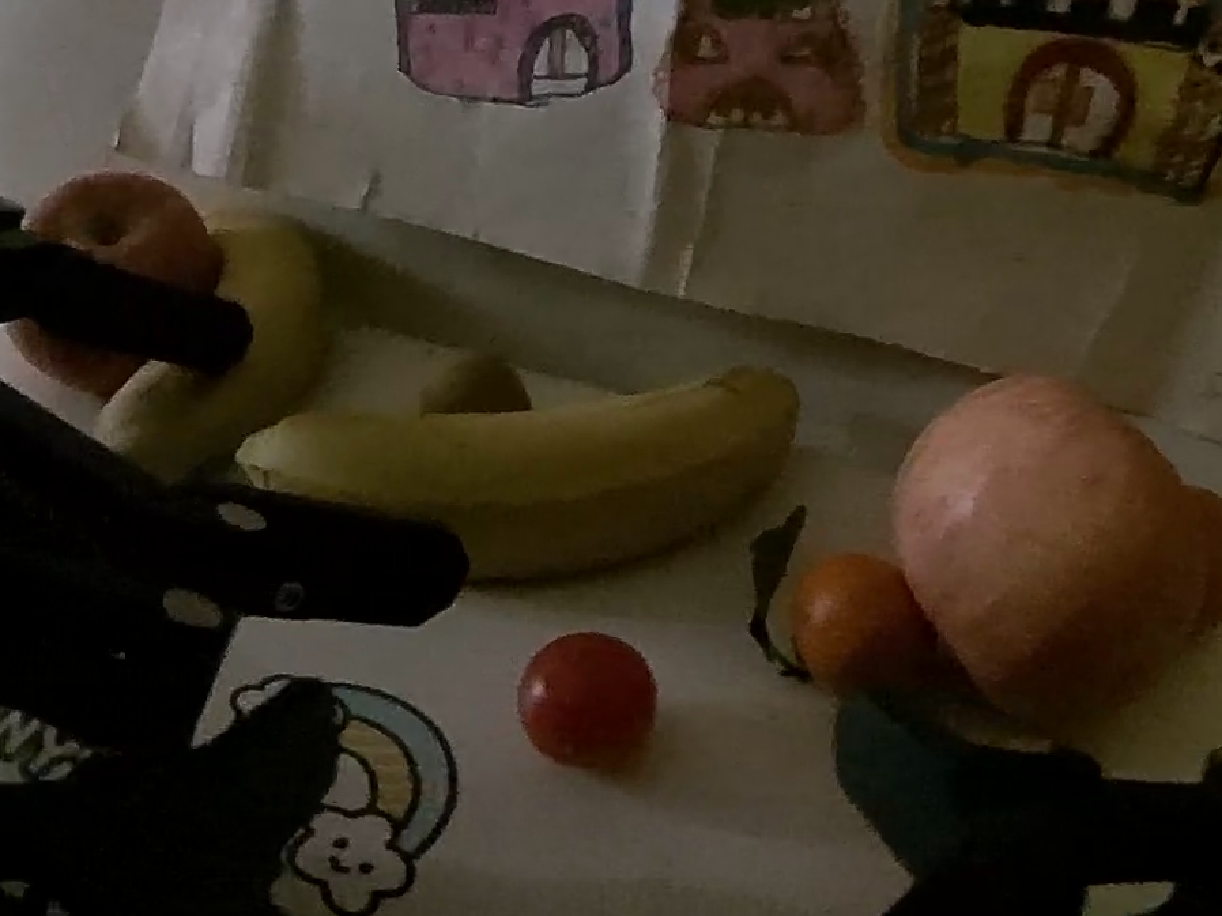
**To grab the large pale pink apple seen at (1038, 549), should the gripper move toward the right or left side of the image?**
right

**If the image were flipped so that left becomes right, which side of the small orange tangerine seen at (855, 617) would the small red cherry tomato seen at (588, 697) be on, right or left?**
right

**The left gripper takes the small red cherry tomato seen at (588, 697) and the right gripper takes the large pale pink apple seen at (1038, 549), both held across their width. Which gripper is opened further, left arm or right arm?**
right arm

**Would nudging the camera leftward bring the large pale pink apple seen at (1038, 549) closer to the middle of the view?**
no

**If an opening were sized for the small red cherry tomato seen at (588, 697) but the large pale pink apple seen at (1038, 549) needed to pass through, would it be too narrow or too wide?**
too narrow

**To approach the small orange tangerine seen at (855, 617) from the side away from the long yellow banana seen at (536, 466), do I come in from the right or left, in the camera view?**
right

